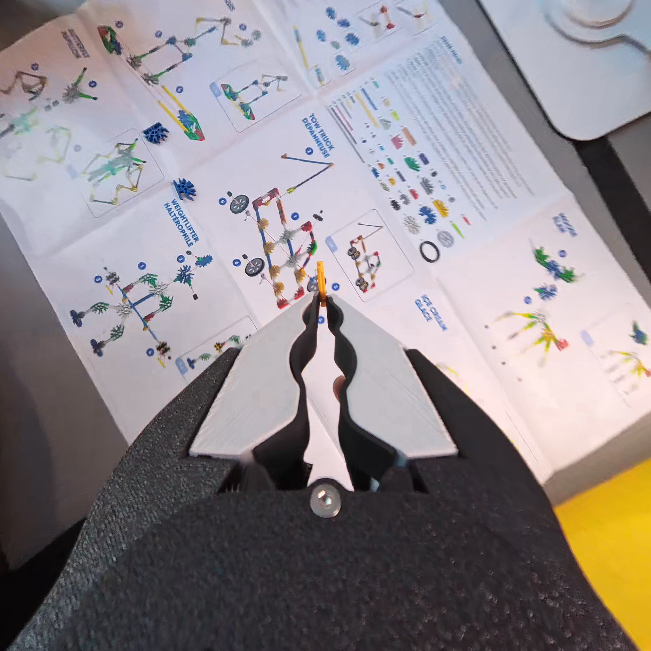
sensor-to-surface at <383, 116> distance: 24.3cm
sensor-to-surface at <24, 260> distance: 23.5cm
the surface at <378, 40> z-depth: 24.7cm
viewer distance to the surface at <566, 87>: 24.0cm
the surface at <374, 274> camera distance: 23.5cm
the surface at <157, 321>/the surface at <350, 330> farther from lens: the surface at <157, 321>
